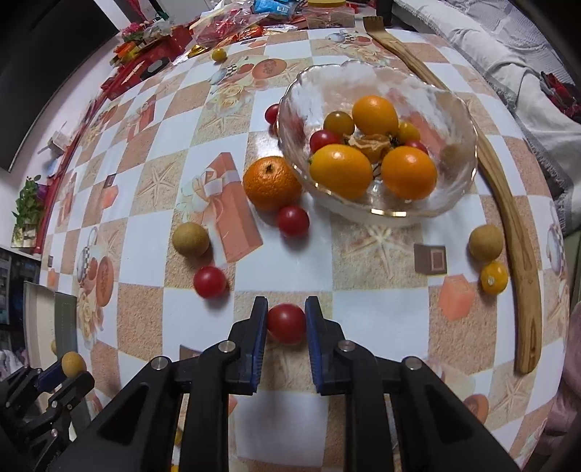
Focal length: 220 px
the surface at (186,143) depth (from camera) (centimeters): 19.1
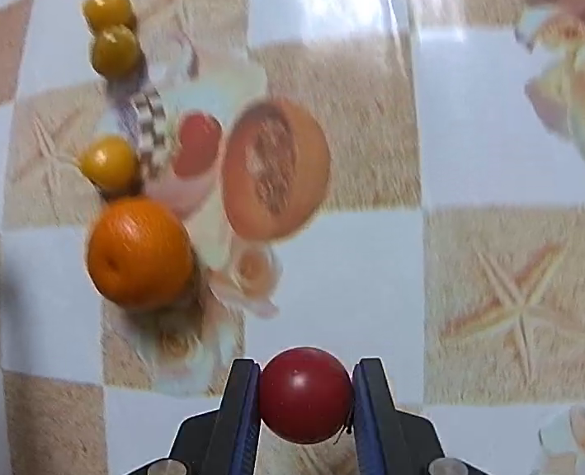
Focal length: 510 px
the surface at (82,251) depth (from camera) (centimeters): 20.1
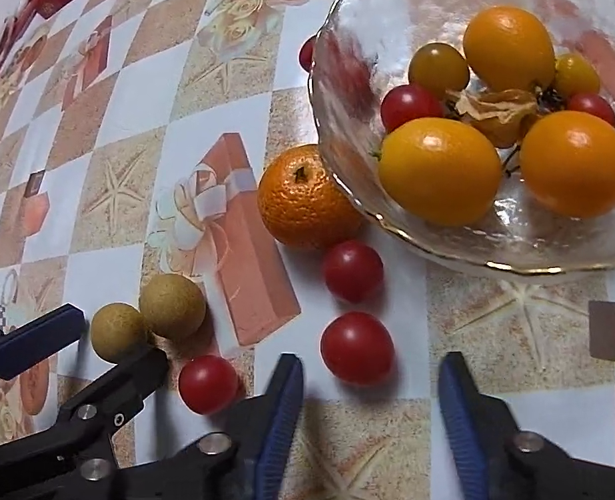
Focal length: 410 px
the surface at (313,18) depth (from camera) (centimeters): 19.0
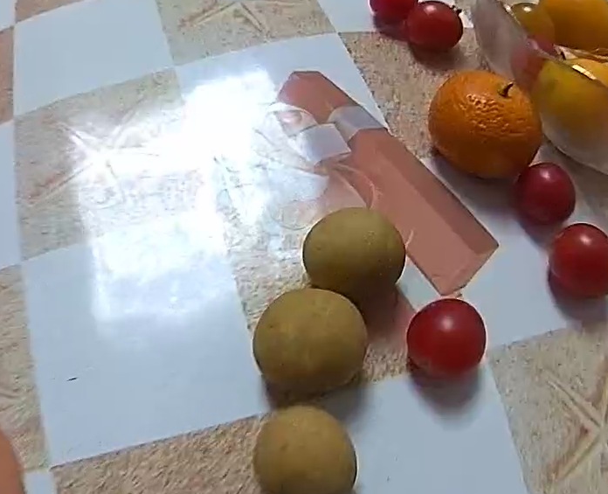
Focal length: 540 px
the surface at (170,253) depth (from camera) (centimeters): 15.8
